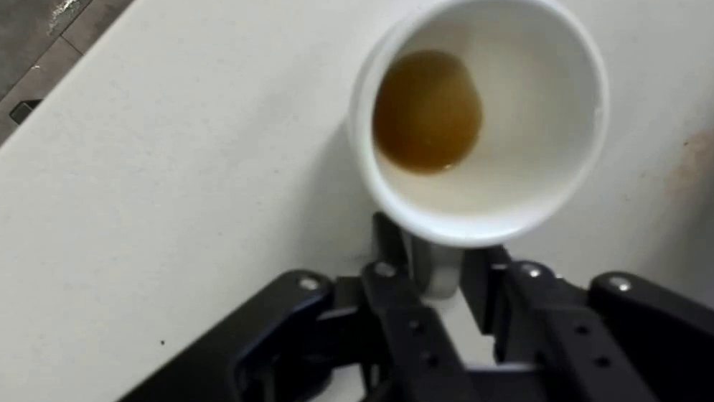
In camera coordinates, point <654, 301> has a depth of 12 centimeters.
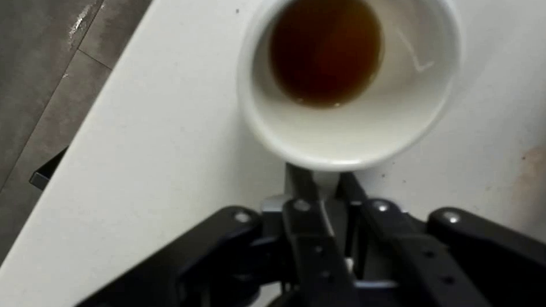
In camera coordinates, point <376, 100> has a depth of 16 centimeters.
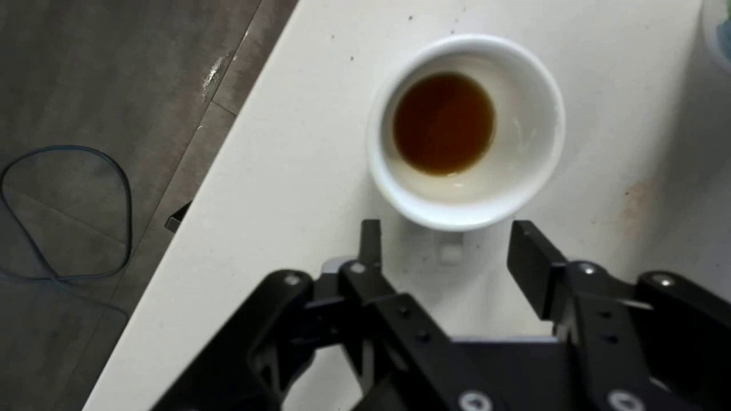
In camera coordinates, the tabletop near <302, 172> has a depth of 19 centimeters.
